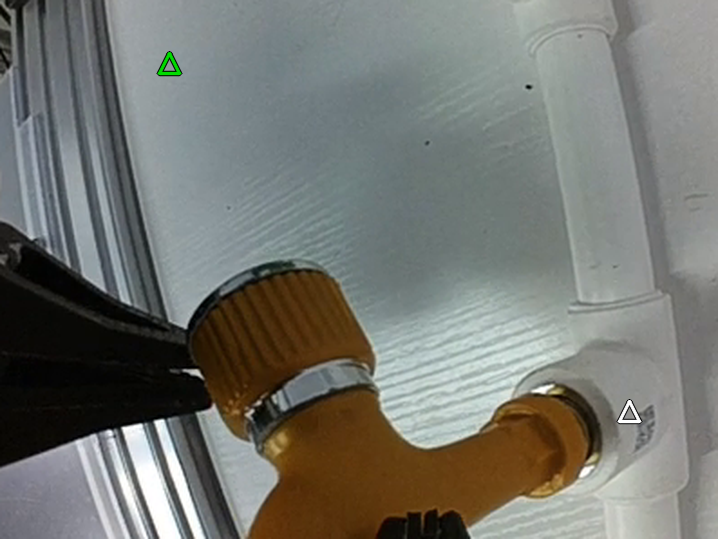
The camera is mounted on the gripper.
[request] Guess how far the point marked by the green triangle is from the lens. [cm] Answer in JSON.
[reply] {"estimate_cm": 31.0}
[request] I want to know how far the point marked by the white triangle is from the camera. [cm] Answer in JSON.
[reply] {"estimate_cm": 15.5}
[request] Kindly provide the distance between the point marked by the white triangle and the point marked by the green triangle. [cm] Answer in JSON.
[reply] {"estimate_cm": 27.7}
